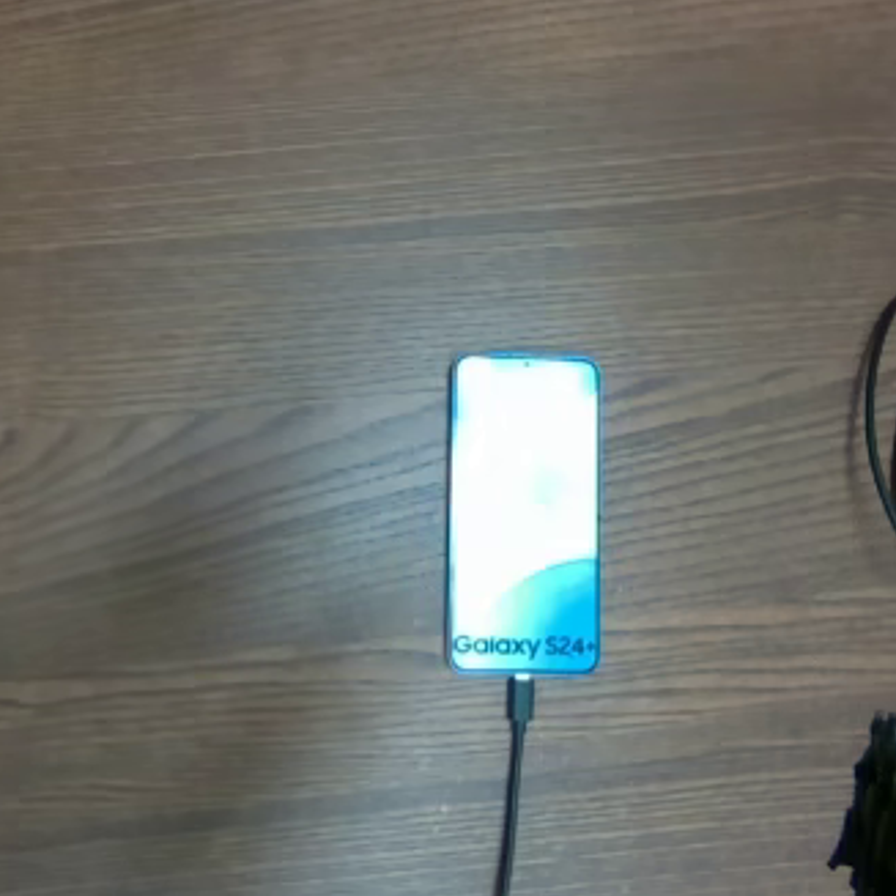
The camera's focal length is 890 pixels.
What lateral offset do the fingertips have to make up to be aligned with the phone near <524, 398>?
right 3.0 inches
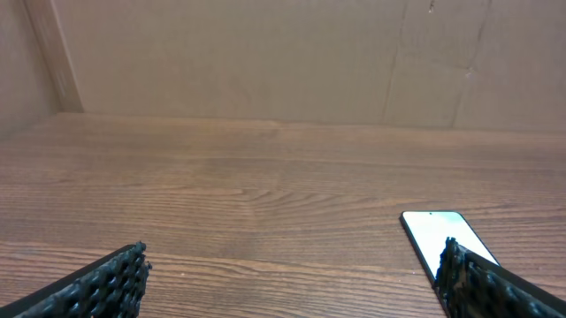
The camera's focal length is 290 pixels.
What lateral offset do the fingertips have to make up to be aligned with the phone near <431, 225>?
right 6.9 inches
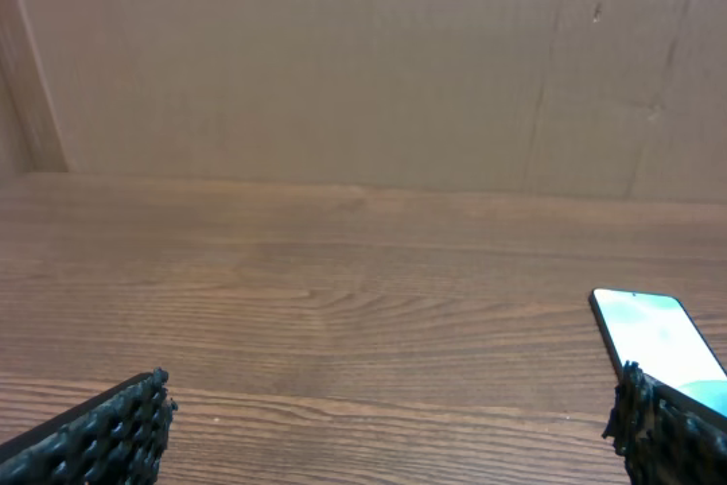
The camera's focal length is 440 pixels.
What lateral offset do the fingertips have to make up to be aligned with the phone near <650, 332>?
right 8.8 inches
